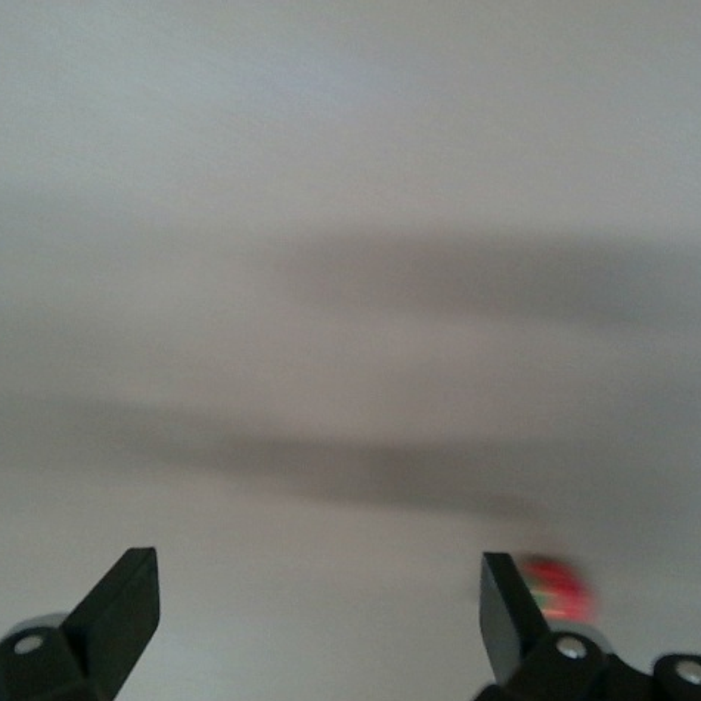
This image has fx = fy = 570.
### What lateral offset do the fingertips have to make up to be aligned with the strawberry at 560,588? Report lengths in inches. Positive means right.
+4.0

### Robot, how far forward along the gripper's pointing direction is the strawberry at 560,588 from your fingertips? Report lengths in inches.
3.4

### How far up or down in the gripper frame must the TCP shift to be aligned with the strawberry at 560,588? Report lengths in inches. Use signs: + is down.
+2.2

